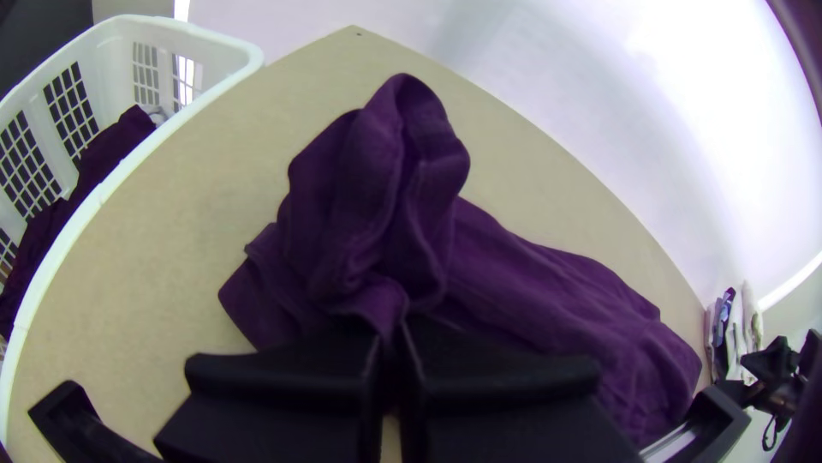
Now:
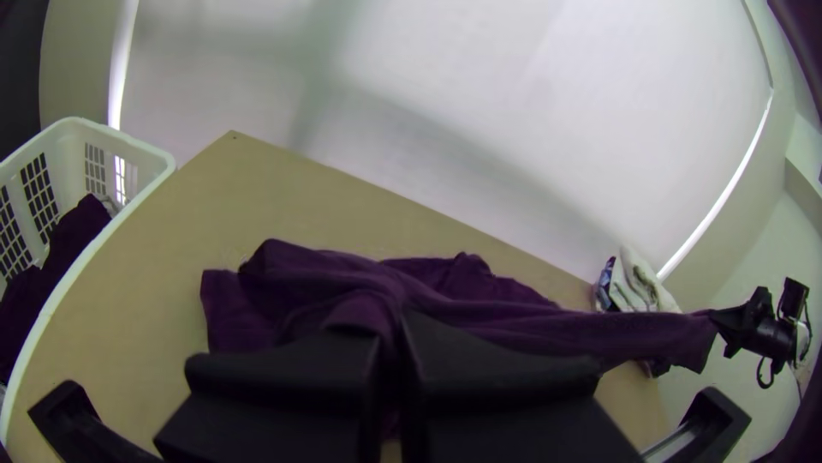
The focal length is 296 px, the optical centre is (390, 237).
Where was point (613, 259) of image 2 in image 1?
[732, 291]
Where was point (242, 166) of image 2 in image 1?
[376, 71]
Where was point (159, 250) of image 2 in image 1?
[216, 214]
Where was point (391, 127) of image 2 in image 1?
[578, 66]
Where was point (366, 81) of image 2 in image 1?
out of view
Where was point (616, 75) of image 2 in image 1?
out of view
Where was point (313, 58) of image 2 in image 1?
out of view
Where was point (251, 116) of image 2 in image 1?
[381, 10]
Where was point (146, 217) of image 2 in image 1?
[199, 142]
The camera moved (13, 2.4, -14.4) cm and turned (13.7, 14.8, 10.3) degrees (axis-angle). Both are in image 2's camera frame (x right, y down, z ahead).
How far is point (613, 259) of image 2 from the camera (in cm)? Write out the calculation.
Match in image 1: (732, 291)
Lens distortion: too large to triangulate
Depth ~ 63.7 cm
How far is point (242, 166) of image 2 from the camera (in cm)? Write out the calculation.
Match in image 1: (376, 71)
Lens distortion: too large to triangulate
Depth ~ 42.6 cm
